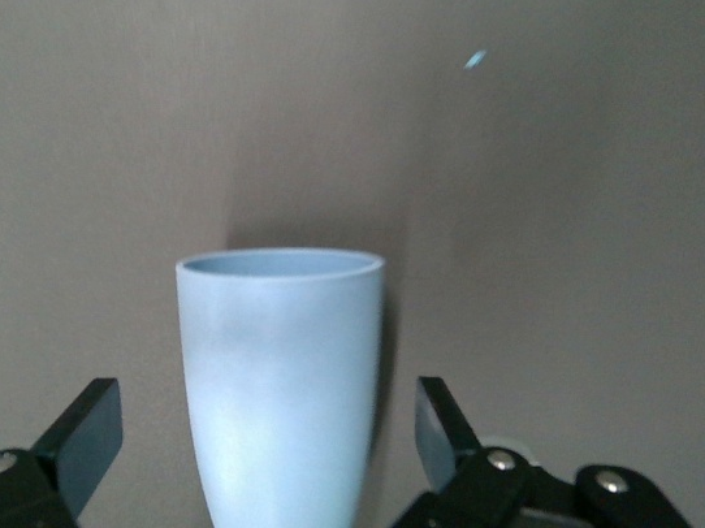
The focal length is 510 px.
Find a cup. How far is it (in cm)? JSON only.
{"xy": [281, 323], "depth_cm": 18.1}
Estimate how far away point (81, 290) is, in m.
0.235
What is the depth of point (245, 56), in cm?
24.3
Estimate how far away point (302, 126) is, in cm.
24.0
